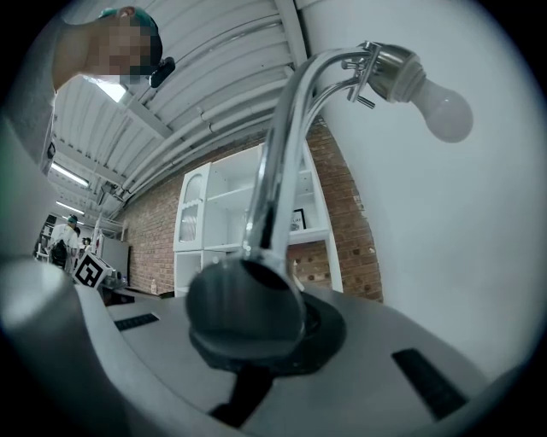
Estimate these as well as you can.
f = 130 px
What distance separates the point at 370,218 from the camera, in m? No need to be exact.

Approximately 0.71 m.

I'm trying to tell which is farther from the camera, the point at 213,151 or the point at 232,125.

The point at 213,151.

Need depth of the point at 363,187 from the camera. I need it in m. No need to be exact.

Approximately 0.72 m.

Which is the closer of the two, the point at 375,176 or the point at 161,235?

The point at 375,176.

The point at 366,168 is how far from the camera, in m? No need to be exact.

Approximately 0.63 m.

